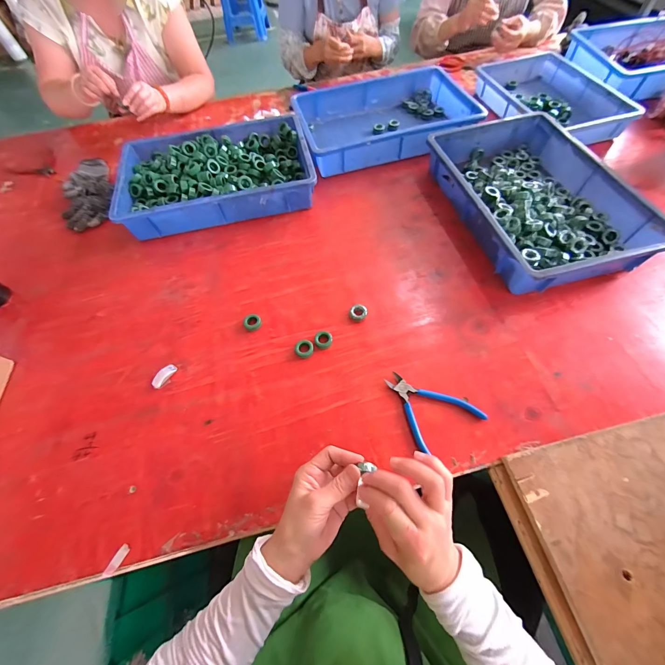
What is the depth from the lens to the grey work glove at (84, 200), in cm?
75.6
